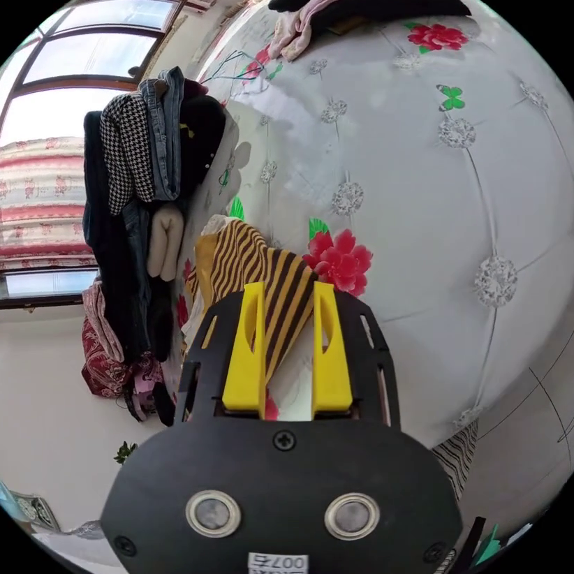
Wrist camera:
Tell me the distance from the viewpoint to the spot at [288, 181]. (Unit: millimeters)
229 mm, roughly.
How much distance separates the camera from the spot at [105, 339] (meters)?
0.55 m.
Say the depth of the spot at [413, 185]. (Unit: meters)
0.13 m.
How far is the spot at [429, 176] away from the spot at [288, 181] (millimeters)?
164 mm
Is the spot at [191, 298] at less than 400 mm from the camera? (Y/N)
N
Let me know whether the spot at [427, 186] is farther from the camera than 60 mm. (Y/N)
Y
